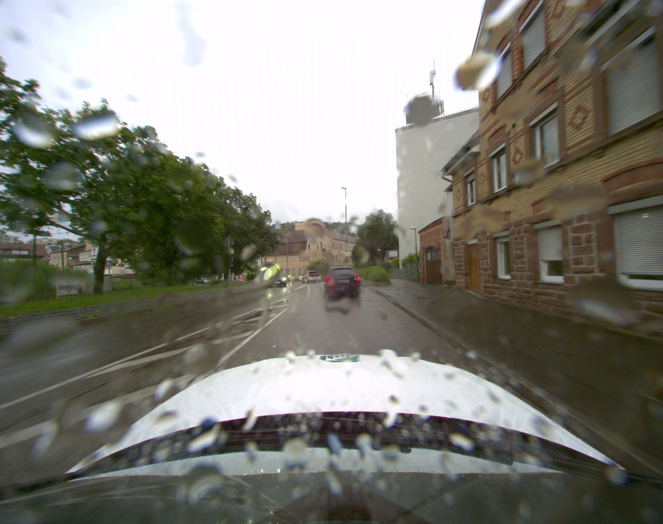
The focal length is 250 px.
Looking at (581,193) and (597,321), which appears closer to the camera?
(597,321)

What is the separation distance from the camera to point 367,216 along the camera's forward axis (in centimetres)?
6598

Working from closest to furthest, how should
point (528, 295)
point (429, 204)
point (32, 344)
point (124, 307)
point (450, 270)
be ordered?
1. point (32, 344)
2. point (528, 295)
3. point (124, 307)
4. point (450, 270)
5. point (429, 204)

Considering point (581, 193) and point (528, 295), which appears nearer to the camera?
point (581, 193)

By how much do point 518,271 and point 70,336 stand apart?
11730 mm

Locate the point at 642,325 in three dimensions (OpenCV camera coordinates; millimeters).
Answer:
(5360, 1112, 4339)

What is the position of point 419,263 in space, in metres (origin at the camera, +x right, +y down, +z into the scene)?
(5.88, 0.24, 17.40)

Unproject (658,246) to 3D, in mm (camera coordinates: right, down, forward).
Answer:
(5434, -233, 4187)

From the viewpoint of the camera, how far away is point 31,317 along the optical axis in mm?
6307

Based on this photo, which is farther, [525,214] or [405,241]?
[405,241]

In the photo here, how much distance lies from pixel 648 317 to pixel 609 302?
69 cm

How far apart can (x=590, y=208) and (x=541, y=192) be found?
5.09ft

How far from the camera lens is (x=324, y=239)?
69172 millimetres

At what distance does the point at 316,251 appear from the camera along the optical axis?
2422 inches

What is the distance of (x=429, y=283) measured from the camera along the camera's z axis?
15824 mm

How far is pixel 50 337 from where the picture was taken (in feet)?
18.1

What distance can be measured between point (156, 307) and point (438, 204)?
2663 centimetres

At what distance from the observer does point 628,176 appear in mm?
4552

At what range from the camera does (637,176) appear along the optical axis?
4423 millimetres

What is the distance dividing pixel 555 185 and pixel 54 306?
13952 millimetres

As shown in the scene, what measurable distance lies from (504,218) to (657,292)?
14.4 feet

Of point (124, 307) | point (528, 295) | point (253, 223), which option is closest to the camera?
point (528, 295)

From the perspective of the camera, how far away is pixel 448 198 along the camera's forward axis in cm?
1326
